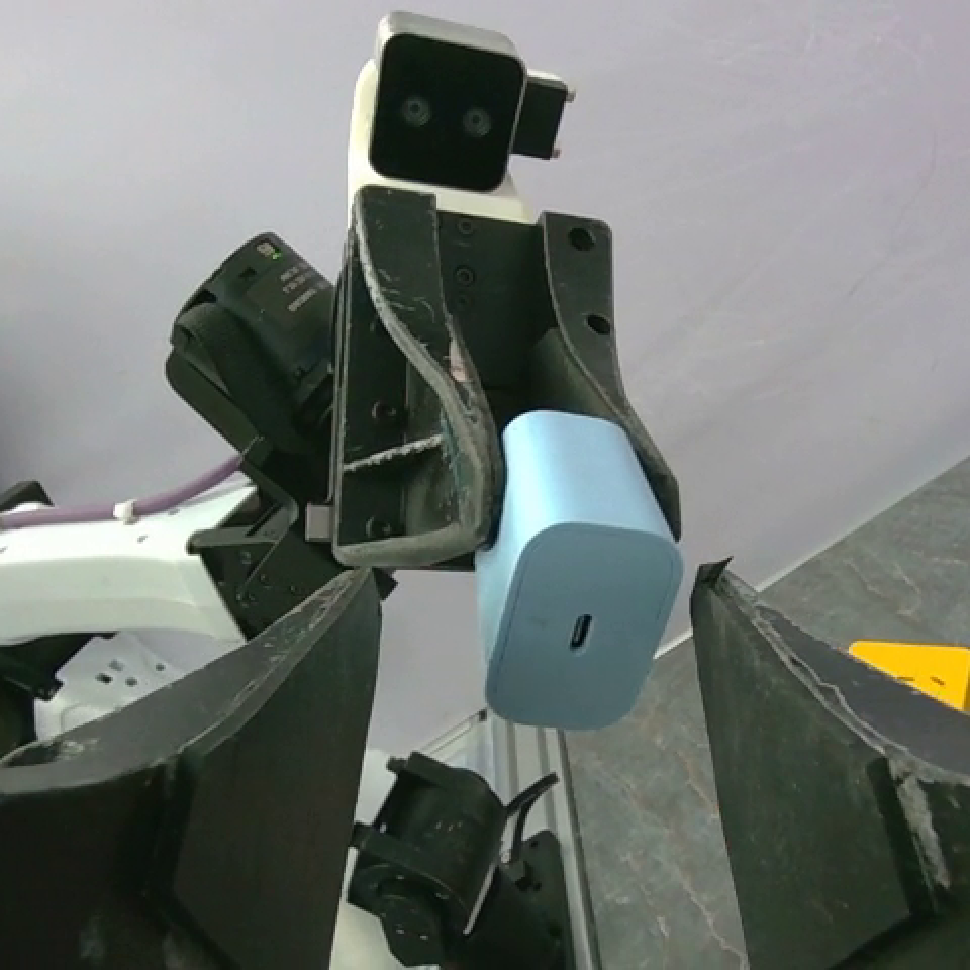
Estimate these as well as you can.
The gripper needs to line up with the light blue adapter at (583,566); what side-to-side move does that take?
Roughly 0.7cm to the right.

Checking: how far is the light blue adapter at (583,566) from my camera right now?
The depth is 13.6cm.

